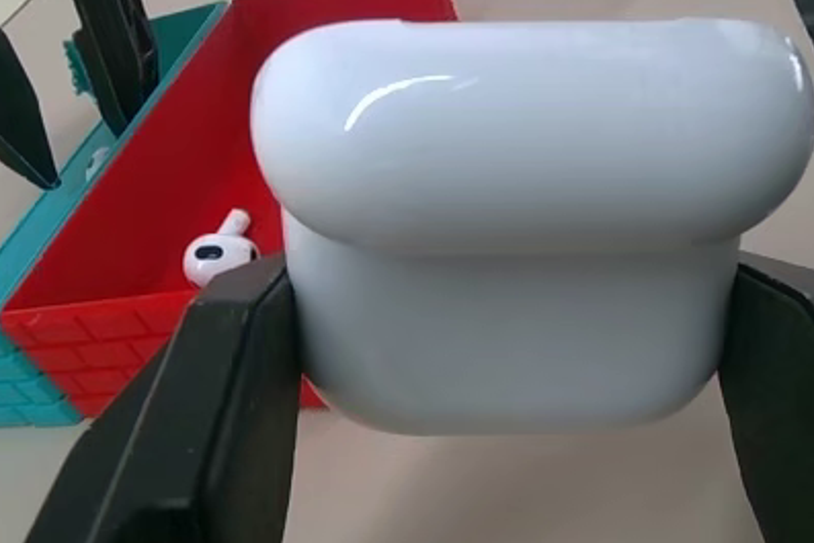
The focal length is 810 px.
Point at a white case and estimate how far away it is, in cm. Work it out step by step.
Position in the image: (532, 218)
Edges: (284, 229), (754, 226)
Apparent span = sqrt((754 - 284)**2 + (229 - 226)**2) = 470 px
Physical span ~ 4.6 cm
Distance = focal length * physical span / apparent span = 810 * 4.6 / 470 = 7.9 cm
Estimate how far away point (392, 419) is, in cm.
9.3
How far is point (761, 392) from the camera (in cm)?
8.6
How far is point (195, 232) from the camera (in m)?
0.220
